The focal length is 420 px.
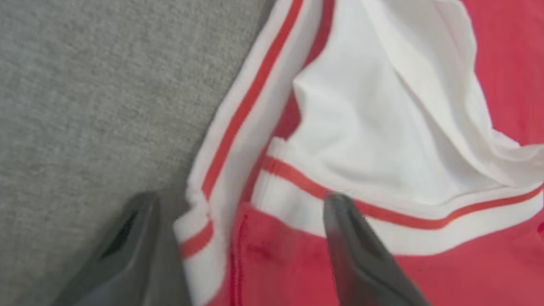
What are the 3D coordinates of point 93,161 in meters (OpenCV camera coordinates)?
(-0.040, 0.002, 0.089)

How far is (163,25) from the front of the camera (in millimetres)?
102

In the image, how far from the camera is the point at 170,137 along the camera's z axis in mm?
101

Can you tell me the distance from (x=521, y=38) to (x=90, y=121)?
223 mm

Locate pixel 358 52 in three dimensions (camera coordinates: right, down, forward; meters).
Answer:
(0.025, -0.029, 0.125)

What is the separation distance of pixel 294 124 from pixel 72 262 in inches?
2.69

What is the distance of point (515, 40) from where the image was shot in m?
0.222

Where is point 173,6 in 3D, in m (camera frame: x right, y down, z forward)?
(-0.025, -0.037, 0.104)

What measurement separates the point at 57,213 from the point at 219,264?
37 mm

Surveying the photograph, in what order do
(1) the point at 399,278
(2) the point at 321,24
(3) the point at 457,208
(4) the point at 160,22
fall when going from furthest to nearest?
(3) the point at 457,208 → (2) the point at 321,24 → (4) the point at 160,22 → (1) the point at 399,278

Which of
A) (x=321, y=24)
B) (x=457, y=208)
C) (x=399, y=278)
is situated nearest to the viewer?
(x=399, y=278)

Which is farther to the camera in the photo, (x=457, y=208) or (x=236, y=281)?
(x=457, y=208)

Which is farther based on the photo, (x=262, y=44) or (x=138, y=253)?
(x=262, y=44)

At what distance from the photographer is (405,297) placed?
2.95 inches

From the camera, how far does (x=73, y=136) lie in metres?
0.087

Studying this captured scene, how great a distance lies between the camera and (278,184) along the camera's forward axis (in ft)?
0.349

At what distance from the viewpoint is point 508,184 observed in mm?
171

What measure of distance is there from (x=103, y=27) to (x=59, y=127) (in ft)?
0.083

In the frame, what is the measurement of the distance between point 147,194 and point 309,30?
0.069 meters

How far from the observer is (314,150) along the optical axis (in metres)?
0.117

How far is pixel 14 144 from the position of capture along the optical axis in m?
0.079
